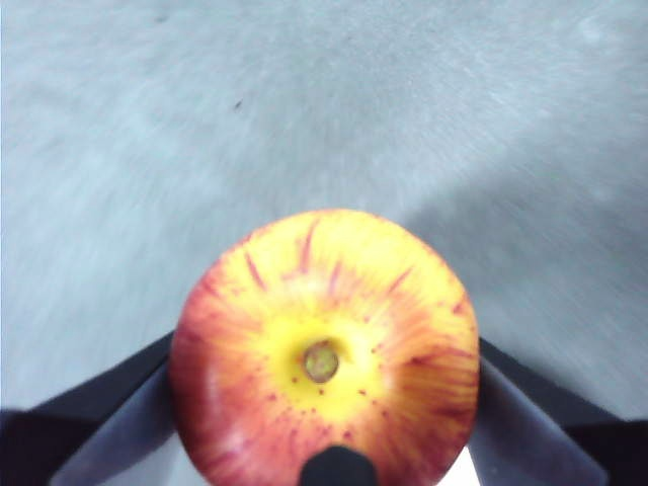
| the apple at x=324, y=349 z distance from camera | 9 centimetres |
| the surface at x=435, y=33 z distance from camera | 25 centimetres |
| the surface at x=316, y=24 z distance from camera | 26 centimetres |
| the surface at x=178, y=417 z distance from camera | 10 centimetres |
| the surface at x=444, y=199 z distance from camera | 24 centimetres |
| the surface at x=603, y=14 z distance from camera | 25 centimetres |
